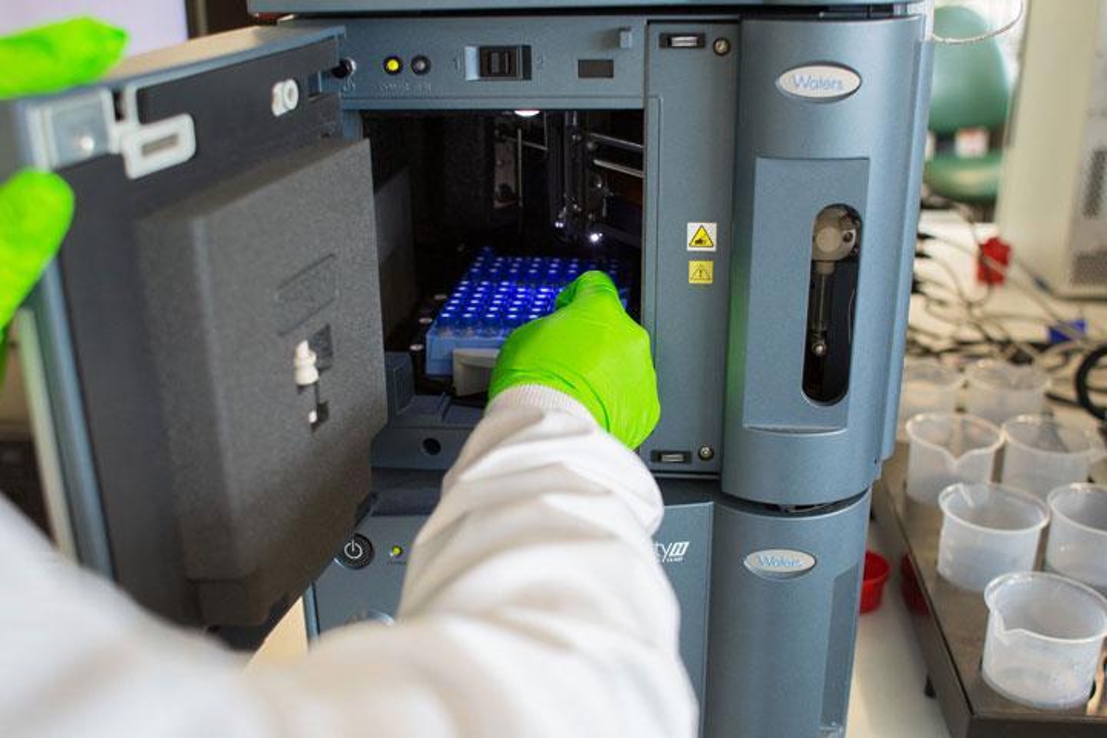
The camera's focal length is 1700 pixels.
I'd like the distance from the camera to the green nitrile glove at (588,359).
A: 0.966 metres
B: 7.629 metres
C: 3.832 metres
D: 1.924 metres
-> A: 0.966 metres
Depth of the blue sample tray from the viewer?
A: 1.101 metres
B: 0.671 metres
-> A: 1.101 metres
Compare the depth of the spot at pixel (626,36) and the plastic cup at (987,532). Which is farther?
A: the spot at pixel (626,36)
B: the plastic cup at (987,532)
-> B: the plastic cup at (987,532)
